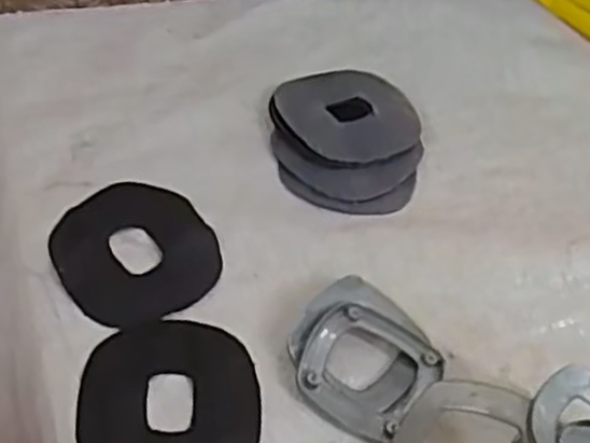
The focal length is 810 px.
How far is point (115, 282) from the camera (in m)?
0.400
